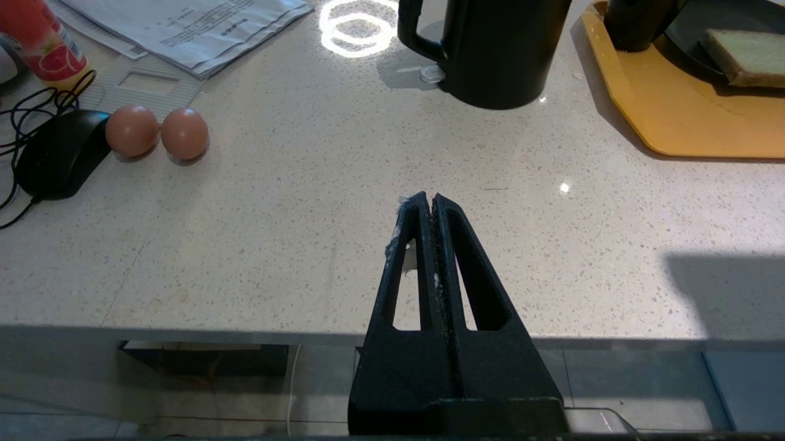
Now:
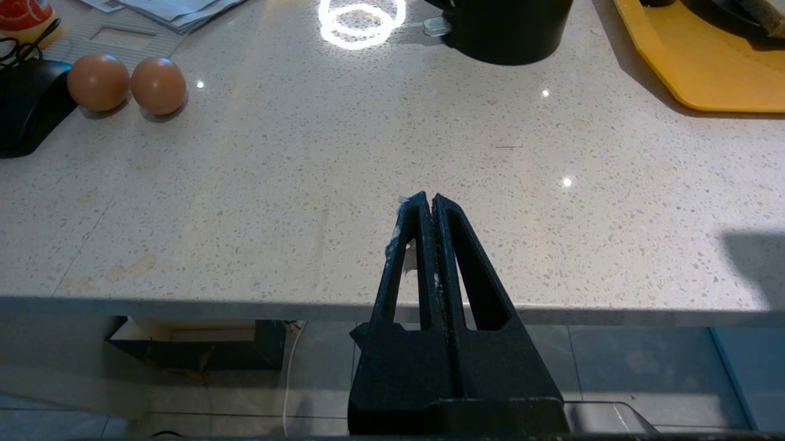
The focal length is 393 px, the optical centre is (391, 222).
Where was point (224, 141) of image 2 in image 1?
[243, 184]
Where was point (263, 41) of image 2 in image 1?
[275, 86]
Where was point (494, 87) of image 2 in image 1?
[483, 131]
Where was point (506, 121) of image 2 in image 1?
[493, 164]
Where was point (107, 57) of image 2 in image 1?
[138, 108]
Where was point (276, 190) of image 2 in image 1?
[291, 230]
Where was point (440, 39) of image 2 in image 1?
[435, 85]
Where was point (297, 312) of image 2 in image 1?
[310, 340]
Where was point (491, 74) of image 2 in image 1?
[481, 118]
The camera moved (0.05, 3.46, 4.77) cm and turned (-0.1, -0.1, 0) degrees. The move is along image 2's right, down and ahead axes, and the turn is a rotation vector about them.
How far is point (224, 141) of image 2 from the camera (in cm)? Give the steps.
Match in image 1: (243, 184)
Lens distortion: small
With the camera's turn undone = (243, 184) rotated by (0.1, 0.1, 0) degrees = (244, 183)
Disparity in y = 183 − 141 = 42 px
Pixels from centre = 183 − 222 = -39 px
Depth = (focal length × move down − pixels from centre × move ahead) / disparity = (393 × 3.46 − (-39) × 4.77) / 42 = (1359.78 − (-186.03)) / 42 = 1545.81 / 42 = 36.8 cm
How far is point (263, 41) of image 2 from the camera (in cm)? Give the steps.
Match in image 1: (275, 86)
Lens distortion: small
With the camera's turn undone = (275, 86) rotated by (0.1, 0.1, 0) degrees = (276, 85)
Disparity in y = 85 − 41 = 44 px
Pixels from centre = 85 − 222 = -137 px
Depth = (focal length × move down − pixels from centre × move ahead) / disparity = (393 × 3.46 − (-137) × 4.77) / 44 = (1359.78 − (-653.49)) / 44 = 2013.27 / 44 = 45.8 cm
